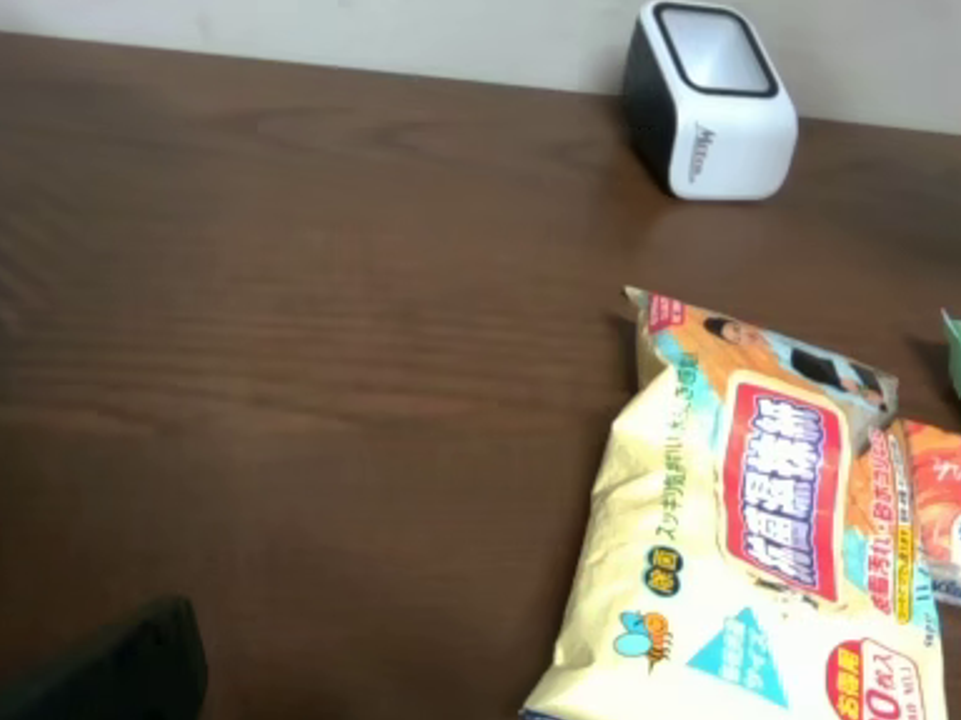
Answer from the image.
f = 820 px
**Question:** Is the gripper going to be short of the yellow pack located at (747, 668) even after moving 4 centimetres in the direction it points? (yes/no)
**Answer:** Yes.

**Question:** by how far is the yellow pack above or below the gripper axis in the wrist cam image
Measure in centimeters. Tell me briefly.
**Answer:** 11.1 centimetres down relative to the gripper axis.

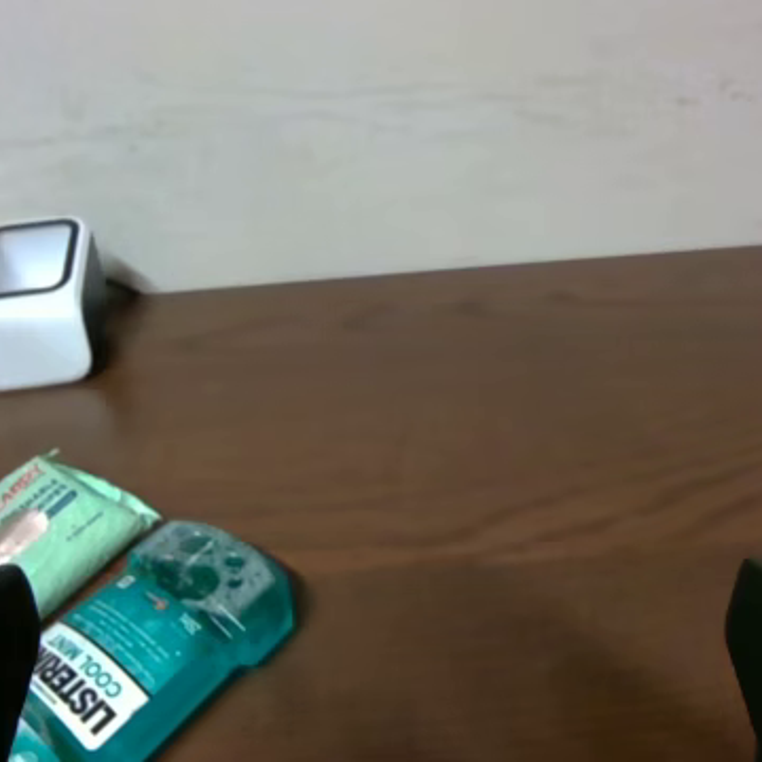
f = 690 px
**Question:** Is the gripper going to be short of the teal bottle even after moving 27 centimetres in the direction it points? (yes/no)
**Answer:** No.

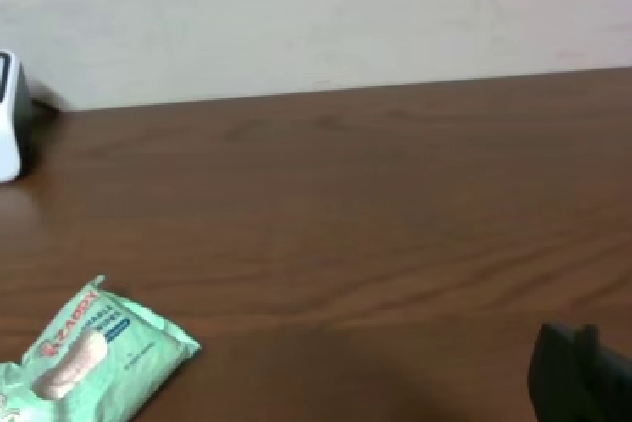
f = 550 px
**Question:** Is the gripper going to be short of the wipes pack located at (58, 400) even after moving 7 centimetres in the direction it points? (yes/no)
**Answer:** Yes.

